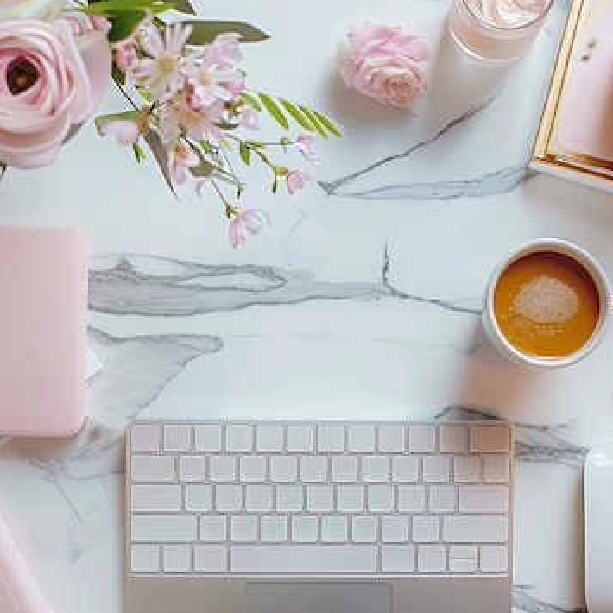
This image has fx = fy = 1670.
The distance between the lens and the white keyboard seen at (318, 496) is 108 cm.
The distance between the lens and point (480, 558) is 108 cm.
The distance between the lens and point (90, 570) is 109 cm.
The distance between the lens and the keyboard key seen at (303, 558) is 108 cm.
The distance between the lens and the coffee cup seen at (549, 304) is 106 cm.
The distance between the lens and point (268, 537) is 108 cm.
